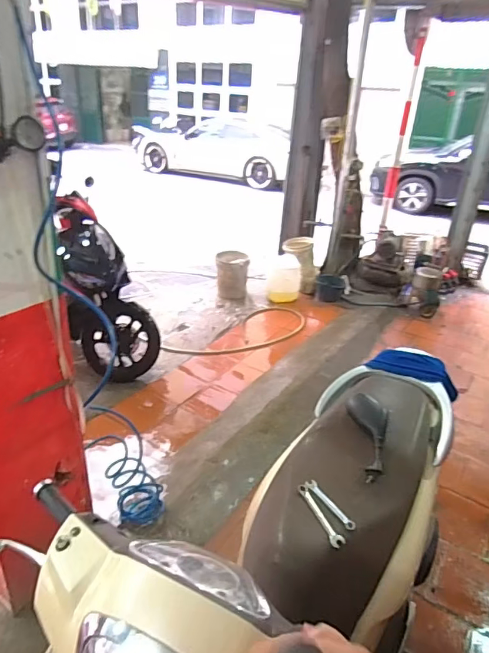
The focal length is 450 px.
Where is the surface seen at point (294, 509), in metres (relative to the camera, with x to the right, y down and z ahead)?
(0.116, 0.428, 1.063)

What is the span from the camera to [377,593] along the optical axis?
1.01m

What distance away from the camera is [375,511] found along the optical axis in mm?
1067

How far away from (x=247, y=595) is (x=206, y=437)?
1687mm

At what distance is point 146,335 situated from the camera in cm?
280.3

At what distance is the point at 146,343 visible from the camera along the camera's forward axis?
279.9 cm

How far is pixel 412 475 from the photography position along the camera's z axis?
1.14 m

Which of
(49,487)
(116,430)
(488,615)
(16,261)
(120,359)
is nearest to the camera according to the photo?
(49,487)

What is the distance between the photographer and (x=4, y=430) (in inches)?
49.86

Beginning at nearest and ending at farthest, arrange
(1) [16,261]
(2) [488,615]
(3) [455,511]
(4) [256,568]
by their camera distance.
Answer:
1. (4) [256,568]
2. (1) [16,261]
3. (2) [488,615]
4. (3) [455,511]

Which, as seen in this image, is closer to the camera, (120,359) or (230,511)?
(230,511)

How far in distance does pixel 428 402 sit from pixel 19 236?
119.4cm

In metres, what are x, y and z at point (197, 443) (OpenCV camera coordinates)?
(-0.230, 0.574, 2.230)

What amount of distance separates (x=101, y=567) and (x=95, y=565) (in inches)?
0.41

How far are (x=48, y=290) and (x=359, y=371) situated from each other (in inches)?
37.64

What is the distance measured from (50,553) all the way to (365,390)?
96.7cm

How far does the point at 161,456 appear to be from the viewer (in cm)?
226.7

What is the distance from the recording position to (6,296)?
1.16m

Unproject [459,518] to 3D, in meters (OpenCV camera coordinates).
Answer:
(0.944, 0.841, 1.987)

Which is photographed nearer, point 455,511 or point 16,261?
point 16,261

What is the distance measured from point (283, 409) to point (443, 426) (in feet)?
4.29

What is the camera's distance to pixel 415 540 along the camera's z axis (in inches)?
42.95

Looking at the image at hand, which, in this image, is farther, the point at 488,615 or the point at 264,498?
the point at 488,615
